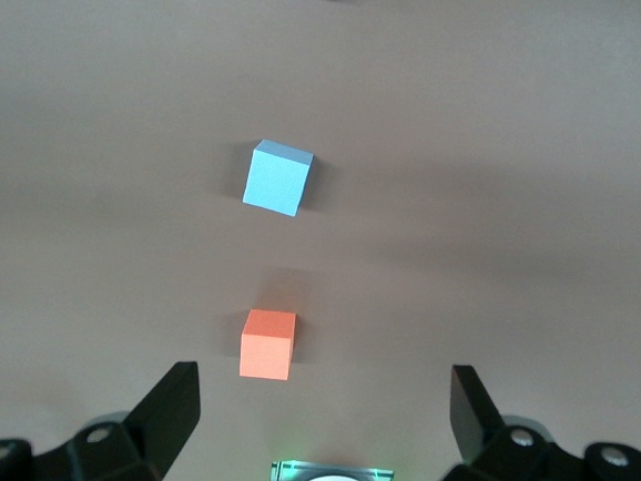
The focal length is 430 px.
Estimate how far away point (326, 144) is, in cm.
50.1
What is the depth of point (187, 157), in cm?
49.9
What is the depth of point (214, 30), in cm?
45.3
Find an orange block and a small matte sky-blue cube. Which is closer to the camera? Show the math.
Orange block: pixel (270, 329), depth ≈ 53.6 cm
Small matte sky-blue cube: pixel (280, 169), depth ≈ 44.7 cm
Depths: 44.7 < 53.6
Closer to the camera: small matte sky-blue cube
